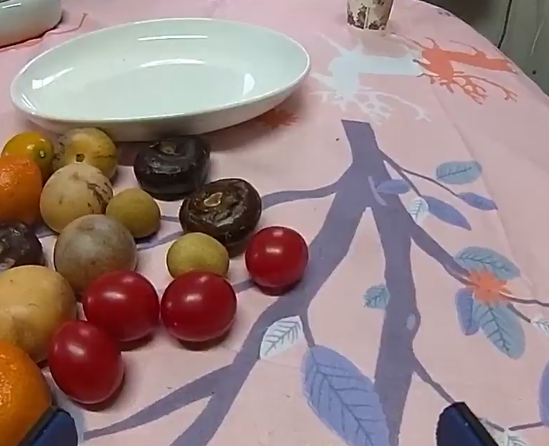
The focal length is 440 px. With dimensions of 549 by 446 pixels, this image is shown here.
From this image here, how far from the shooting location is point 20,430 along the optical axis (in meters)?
0.114

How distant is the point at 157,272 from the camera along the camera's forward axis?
0.679ft

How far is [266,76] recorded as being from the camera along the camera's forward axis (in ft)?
1.243

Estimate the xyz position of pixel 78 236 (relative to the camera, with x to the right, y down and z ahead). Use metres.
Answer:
(-0.088, 0.004, 0.182)

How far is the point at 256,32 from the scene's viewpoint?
42.0cm

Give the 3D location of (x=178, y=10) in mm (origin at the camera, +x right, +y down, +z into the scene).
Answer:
(-136, -316, 572)

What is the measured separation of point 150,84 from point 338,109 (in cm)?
16.5

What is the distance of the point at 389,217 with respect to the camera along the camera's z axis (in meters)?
0.253

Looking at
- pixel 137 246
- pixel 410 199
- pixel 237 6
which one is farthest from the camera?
pixel 237 6

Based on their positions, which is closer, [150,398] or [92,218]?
[150,398]

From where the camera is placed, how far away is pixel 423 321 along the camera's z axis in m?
0.193

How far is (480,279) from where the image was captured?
0.218 m

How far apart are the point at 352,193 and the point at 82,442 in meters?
0.204

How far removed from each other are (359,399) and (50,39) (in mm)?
567

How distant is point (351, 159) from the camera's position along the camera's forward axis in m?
0.297

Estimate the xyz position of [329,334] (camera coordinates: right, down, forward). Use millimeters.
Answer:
(25, 48, 186)

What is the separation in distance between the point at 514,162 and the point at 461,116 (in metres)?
0.072

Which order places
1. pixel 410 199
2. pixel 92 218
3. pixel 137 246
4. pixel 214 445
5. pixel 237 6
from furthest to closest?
pixel 237 6 → pixel 410 199 → pixel 137 246 → pixel 92 218 → pixel 214 445

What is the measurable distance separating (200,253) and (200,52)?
302 mm

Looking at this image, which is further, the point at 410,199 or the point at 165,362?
the point at 410,199

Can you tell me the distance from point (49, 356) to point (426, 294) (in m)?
0.175

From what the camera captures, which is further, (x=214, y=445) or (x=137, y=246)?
(x=137, y=246)

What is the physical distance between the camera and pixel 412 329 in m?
0.190
